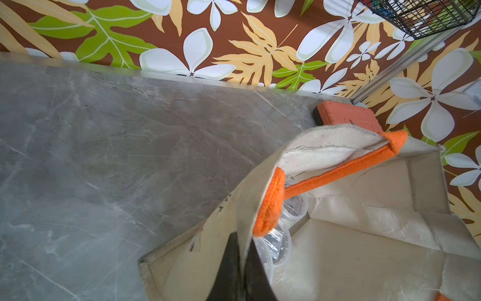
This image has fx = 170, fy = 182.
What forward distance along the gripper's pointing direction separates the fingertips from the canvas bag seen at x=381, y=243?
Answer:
about 0.104 m
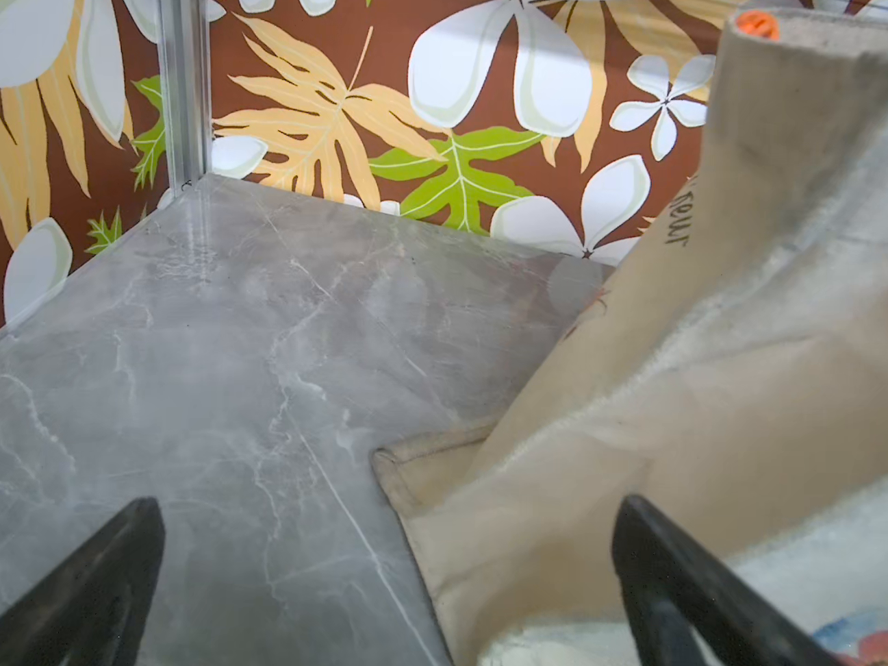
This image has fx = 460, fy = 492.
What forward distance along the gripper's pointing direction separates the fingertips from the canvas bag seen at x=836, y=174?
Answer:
about 0.022 m
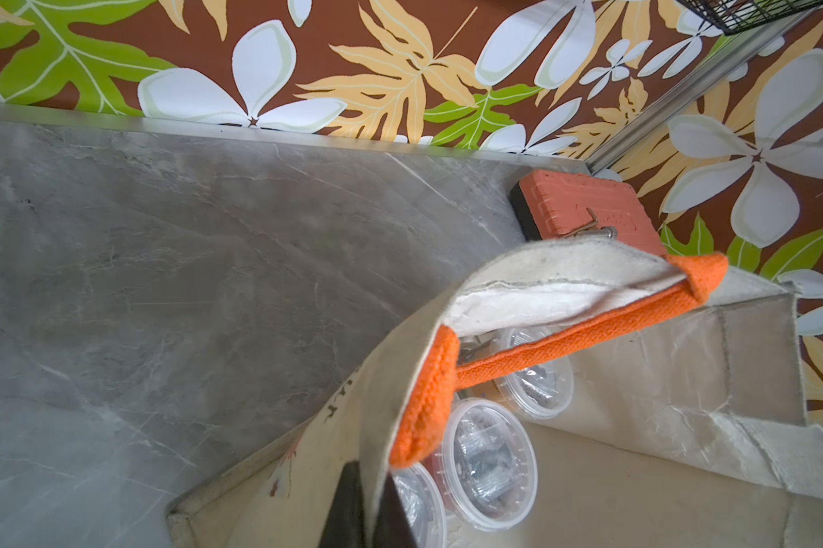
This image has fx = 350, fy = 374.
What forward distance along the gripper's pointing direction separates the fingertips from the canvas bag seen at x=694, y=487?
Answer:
about 0.092 m
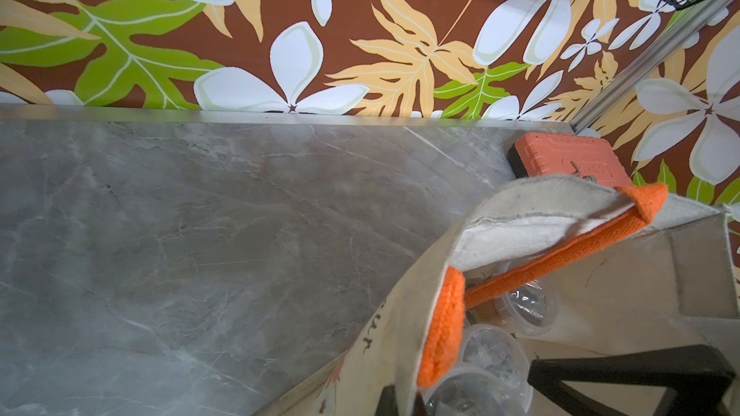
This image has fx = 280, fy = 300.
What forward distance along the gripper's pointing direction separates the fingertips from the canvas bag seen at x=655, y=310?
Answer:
about 0.108 m
